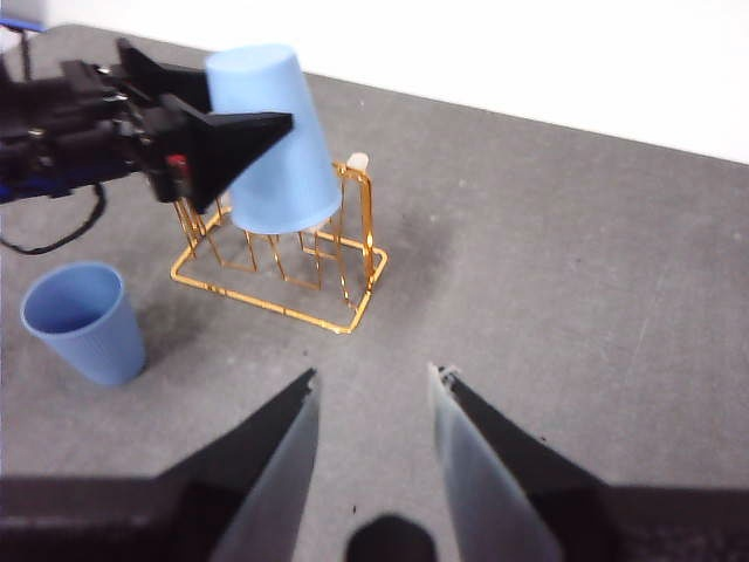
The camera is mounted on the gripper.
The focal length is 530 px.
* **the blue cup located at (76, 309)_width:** 80 millimeters.
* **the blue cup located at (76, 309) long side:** 115 millimeters.
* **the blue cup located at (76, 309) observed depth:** 500 millimeters.
